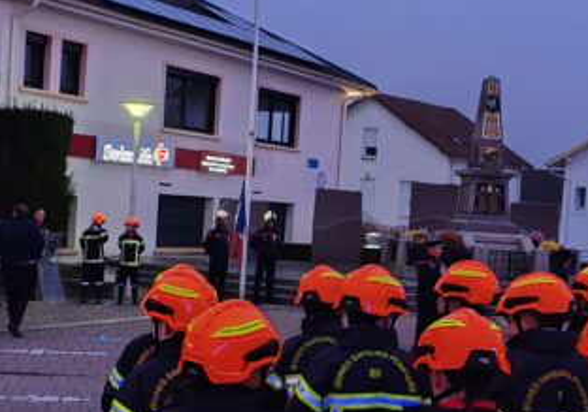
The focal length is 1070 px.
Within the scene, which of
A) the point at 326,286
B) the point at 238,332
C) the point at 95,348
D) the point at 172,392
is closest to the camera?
the point at 238,332

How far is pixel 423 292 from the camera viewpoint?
15741 millimetres

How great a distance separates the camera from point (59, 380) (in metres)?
12.7

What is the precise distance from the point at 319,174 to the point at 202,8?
647cm

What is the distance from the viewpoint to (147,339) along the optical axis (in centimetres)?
511

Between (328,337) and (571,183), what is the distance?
44241mm

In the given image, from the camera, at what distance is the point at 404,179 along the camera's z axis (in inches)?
2057

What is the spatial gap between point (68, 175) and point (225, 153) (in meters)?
6.77

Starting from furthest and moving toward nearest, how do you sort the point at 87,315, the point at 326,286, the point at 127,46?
the point at 127,46
the point at 87,315
the point at 326,286

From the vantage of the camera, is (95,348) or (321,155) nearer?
(95,348)

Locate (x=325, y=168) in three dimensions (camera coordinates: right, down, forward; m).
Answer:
(1.03, -1.23, 35.28)

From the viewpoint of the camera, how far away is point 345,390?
4.60 metres

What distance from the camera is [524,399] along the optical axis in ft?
14.6

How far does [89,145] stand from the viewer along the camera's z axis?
2737 centimetres

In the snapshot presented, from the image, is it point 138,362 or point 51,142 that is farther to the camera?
point 51,142

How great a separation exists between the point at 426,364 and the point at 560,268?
15577mm

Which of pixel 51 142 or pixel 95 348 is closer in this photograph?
pixel 95 348

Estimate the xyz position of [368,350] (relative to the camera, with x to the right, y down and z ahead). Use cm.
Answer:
(33, 64, 469)

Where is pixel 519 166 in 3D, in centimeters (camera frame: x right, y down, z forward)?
(1221, -216, 5761)

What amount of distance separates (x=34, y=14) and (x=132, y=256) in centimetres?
776

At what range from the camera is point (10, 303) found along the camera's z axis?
1624 centimetres

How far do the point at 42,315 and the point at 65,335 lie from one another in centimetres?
263

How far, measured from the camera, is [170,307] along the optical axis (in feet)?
15.0
